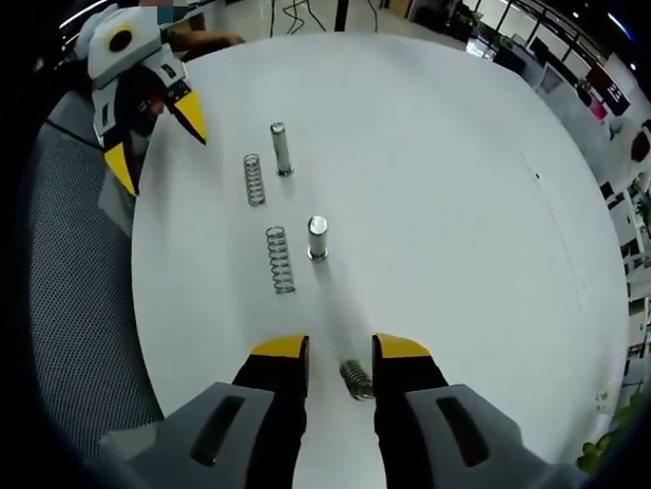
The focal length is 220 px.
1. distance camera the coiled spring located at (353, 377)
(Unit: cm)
14.0
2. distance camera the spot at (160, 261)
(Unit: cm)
17.4
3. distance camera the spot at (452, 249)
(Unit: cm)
18.9
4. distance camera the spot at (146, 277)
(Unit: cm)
16.8
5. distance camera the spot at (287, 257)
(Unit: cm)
18.1
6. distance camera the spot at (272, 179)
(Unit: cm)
20.6
